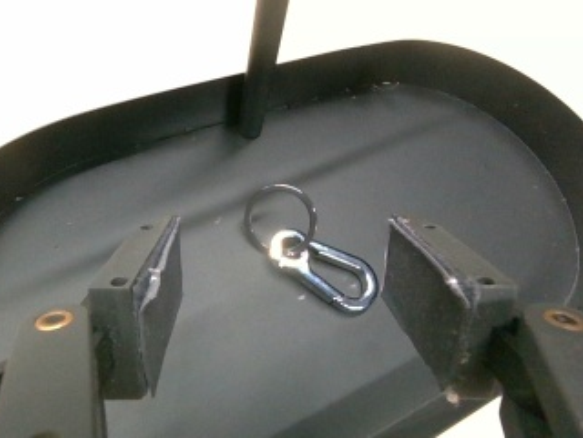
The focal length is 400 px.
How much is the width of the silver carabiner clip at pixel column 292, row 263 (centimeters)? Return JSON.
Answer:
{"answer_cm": 2.0}
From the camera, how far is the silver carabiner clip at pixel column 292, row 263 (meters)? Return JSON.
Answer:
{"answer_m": 0.165}
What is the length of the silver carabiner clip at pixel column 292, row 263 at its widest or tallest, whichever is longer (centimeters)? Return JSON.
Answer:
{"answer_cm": 4.9}
